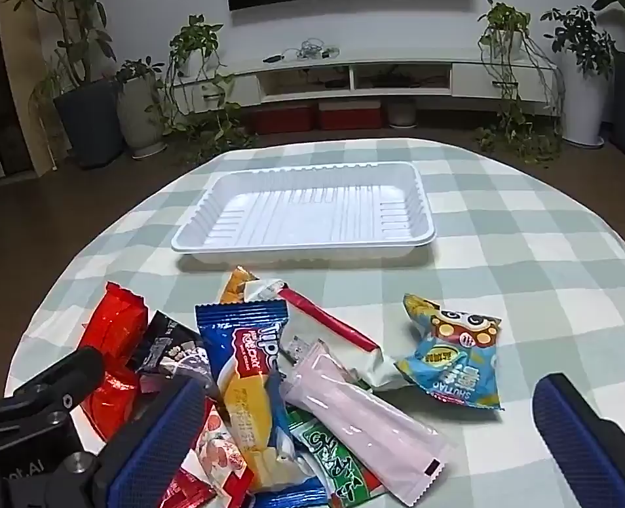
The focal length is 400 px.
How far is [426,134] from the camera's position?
1.951m

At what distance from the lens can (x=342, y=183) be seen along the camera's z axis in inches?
21.48

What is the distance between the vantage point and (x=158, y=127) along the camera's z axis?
2.181 metres

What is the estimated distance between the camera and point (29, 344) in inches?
14.02

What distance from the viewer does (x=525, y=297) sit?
1.072 feet

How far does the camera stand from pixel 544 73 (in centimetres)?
158.0

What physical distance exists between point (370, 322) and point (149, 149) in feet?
7.483

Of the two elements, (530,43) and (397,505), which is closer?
(397,505)

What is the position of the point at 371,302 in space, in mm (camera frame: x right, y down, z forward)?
(52, 43, 354)

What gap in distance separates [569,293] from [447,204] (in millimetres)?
200

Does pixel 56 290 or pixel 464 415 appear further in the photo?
pixel 56 290

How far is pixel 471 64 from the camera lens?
165.8cm

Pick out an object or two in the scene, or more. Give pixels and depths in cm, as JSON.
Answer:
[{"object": "low TV cabinet", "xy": [367, 77], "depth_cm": 197.8}, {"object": "white ribbed tray", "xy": [308, 215], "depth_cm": 49.4}, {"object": "light blue cartoon packet", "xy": [456, 359], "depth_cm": 24.9}, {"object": "pale pink sachet", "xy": [367, 428], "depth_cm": 22.0}]

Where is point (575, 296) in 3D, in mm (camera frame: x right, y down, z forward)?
(241, 39, 313)

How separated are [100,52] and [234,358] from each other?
8.776 ft

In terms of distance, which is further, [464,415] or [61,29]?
[61,29]

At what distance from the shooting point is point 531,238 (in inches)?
15.67

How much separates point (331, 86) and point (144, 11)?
1.311m
